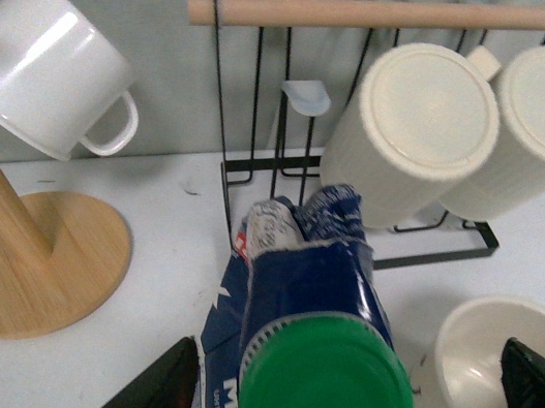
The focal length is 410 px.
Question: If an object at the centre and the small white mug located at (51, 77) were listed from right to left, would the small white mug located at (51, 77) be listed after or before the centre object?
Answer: after

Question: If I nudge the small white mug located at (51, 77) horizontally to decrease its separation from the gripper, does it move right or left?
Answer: right

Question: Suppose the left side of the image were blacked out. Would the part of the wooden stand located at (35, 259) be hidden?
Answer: yes

